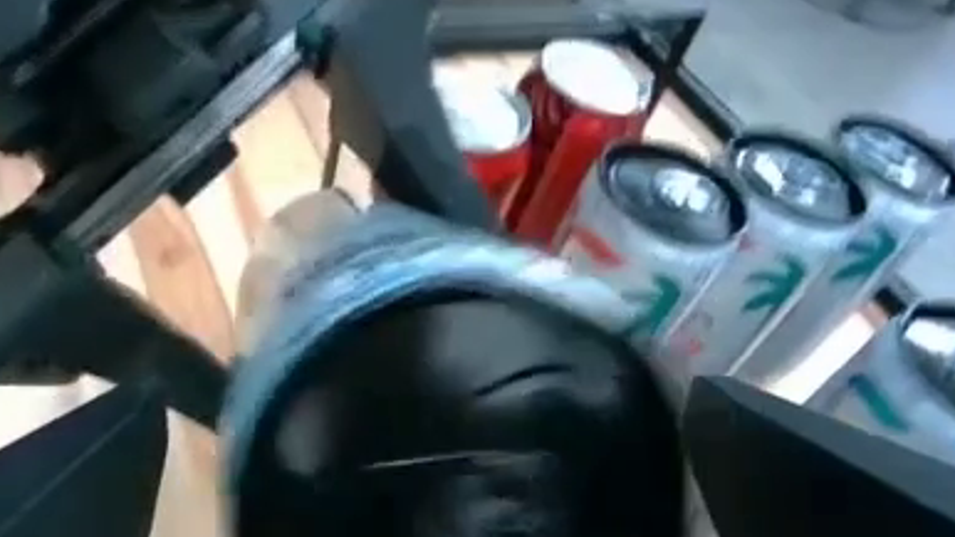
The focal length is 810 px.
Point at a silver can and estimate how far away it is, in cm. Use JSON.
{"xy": [651, 233], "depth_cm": 26.0}
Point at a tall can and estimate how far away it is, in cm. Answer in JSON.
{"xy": [948, 387], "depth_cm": 23.8}
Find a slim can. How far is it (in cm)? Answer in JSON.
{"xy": [787, 174], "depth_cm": 29.8}
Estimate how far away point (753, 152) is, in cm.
30.2
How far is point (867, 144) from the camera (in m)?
0.32
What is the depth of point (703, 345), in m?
0.33
